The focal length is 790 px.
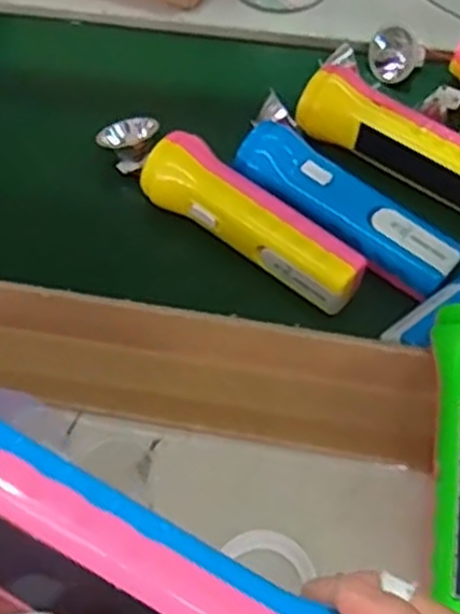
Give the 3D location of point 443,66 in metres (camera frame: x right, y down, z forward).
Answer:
(0.166, -0.188, 0.622)

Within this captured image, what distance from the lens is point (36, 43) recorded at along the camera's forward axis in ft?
2.169

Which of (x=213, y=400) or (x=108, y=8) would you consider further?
(x=108, y=8)

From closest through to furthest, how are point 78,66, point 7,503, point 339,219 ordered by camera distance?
point 7,503 → point 339,219 → point 78,66

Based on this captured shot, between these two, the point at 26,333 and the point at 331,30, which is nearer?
the point at 26,333

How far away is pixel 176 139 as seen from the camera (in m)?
0.516

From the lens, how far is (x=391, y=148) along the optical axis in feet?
1.839

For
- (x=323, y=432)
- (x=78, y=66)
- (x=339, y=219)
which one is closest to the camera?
(x=323, y=432)

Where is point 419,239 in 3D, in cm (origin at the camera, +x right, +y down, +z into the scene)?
(11.9, -4.2, 49.9)

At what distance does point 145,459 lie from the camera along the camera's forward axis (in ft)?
1.445

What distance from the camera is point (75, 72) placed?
636 mm

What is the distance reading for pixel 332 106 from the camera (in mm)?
554

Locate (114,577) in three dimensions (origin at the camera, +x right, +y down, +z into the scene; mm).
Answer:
(-32, 76, 219)

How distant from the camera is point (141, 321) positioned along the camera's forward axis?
445 mm

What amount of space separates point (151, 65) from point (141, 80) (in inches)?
0.86

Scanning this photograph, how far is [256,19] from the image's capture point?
66.9 cm

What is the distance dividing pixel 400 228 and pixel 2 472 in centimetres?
33.9

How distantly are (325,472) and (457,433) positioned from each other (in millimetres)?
87

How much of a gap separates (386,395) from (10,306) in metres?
0.222

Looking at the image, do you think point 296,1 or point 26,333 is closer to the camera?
point 26,333

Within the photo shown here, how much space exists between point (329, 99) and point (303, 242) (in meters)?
0.127

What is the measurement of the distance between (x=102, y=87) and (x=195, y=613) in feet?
1.607

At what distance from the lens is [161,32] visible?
672 millimetres
